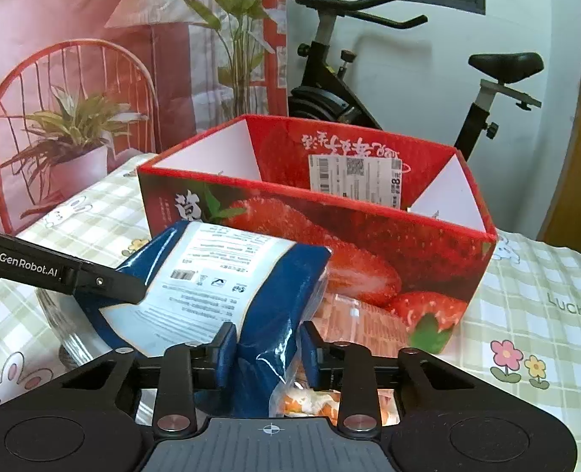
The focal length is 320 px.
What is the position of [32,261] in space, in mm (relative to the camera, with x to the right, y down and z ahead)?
(-121, 10, 112)

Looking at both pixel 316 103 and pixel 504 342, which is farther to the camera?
pixel 316 103

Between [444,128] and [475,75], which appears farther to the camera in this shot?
[444,128]

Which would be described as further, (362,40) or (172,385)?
(362,40)

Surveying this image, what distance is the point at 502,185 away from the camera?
1.05m

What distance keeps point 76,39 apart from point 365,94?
111.1 cm

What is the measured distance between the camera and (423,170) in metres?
0.39

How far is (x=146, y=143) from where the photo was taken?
68.7 cm

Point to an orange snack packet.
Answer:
(359,320)

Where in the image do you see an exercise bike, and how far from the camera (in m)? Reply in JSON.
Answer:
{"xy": [346, 99], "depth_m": 1.036}

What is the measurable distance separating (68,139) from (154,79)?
9.71 inches

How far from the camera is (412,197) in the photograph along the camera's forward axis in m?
0.41

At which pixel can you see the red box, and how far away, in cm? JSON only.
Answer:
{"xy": [367, 231], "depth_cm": 21.6}

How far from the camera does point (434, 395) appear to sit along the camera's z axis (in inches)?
2.43

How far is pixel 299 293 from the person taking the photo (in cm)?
15.4

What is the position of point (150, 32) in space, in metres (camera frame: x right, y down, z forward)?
(-0.306, -0.472, 0.559)

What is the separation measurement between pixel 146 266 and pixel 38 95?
530 millimetres

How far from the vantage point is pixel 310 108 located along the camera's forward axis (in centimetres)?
110.1

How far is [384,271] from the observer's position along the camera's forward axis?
0.23 metres

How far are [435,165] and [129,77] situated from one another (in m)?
0.63
